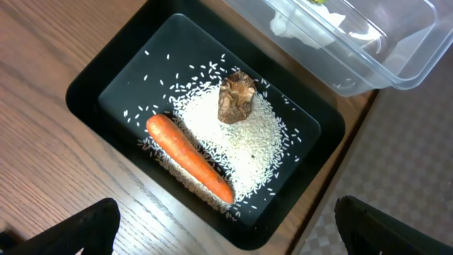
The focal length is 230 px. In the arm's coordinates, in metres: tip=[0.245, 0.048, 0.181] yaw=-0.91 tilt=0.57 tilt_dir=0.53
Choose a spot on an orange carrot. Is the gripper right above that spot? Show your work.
Orange carrot: pixel (187, 156)
Going straight down, the gripper lands at: (215, 172)
Error right in the picture ≈ -0.031 m
Error up in the picture ≈ 0.019 m
Picture right, in the arm's axes = (cos(yaw), sin(yaw)) = (cos(-0.91), sin(-0.91)) = (0.614, -0.790)
Picture up, in the arm's axes = (-sin(yaw), cos(yaw)) = (0.790, 0.614)
Move = error right · picture right + error up · picture up = -0.031 · (0.614, -0.790) + 0.019 · (0.790, 0.614) = (-0.004, 0.036) m
Target = tip + move = (0.245, 0.048) + (-0.004, 0.036) = (0.241, 0.084) m
Distance to move = √((-0.004)² + 0.036²) = 0.036 m
Lined up (within 0.02 m)? 0.036 ≥ 0.02, so no
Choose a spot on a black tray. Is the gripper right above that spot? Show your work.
Black tray: pixel (85, 93)
Going straight down, the gripper lands at: (215, 172)
Error right in the picture ≈ -0.152 m
Error up in the picture ≈ 0.091 m
Picture right, in the arm's axes = (cos(yaw), sin(yaw)) = (cos(-0.91), sin(-0.91)) = (0.614, -0.790)
Picture up, in the arm's axes = (-sin(yaw), cos(yaw)) = (0.790, 0.614)
Move = error right · picture right + error up · picture up = -0.152 · (0.614, -0.790) + 0.091 · (0.790, 0.614) = (-0.021, 0.176) m
Target = tip + move = (0.245, 0.048) + (-0.021, 0.176) = (0.224, 0.224) m
Distance to move = √((-0.021)² + 0.176²) = 0.177 m
Lined up (within 0.02 m)? 0.177 ≥ 0.02, so no
